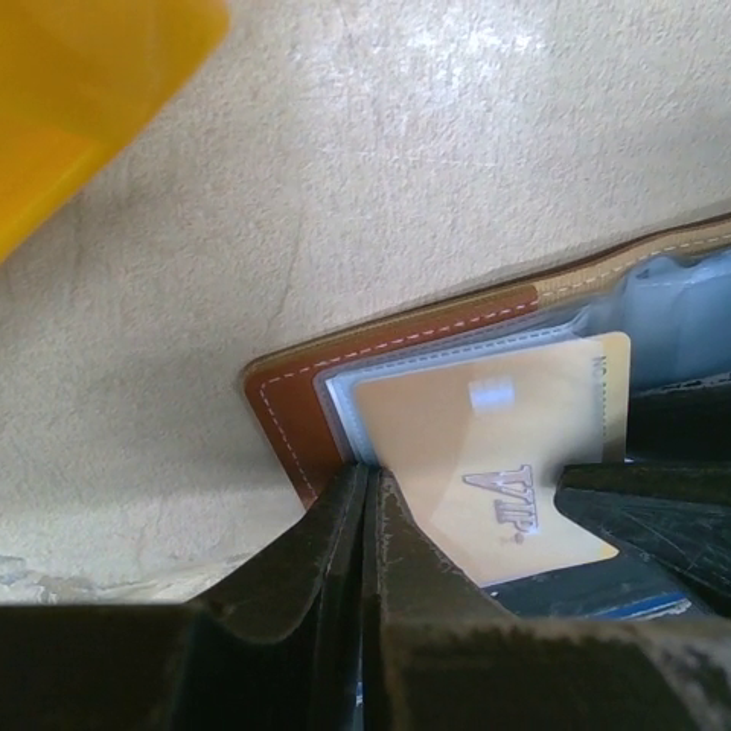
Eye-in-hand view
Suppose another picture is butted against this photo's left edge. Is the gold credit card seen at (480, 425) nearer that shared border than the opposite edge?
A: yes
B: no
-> B: no
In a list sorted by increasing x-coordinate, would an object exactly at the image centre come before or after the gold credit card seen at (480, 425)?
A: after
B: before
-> B: before
